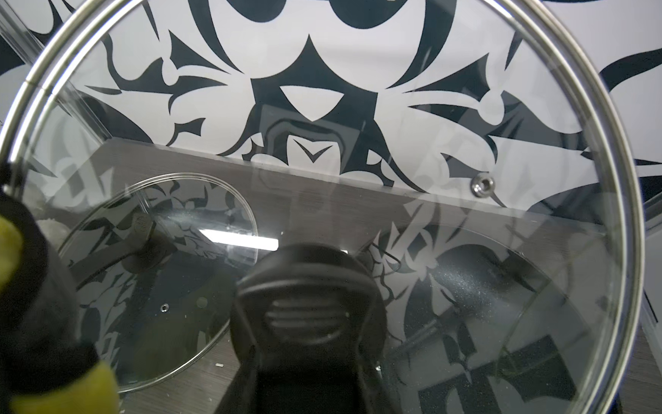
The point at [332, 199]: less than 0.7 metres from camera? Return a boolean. true
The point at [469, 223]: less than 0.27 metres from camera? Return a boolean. false
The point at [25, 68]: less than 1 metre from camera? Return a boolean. true
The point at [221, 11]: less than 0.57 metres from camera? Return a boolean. true
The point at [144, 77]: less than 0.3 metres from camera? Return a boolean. false
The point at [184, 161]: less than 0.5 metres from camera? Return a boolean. false
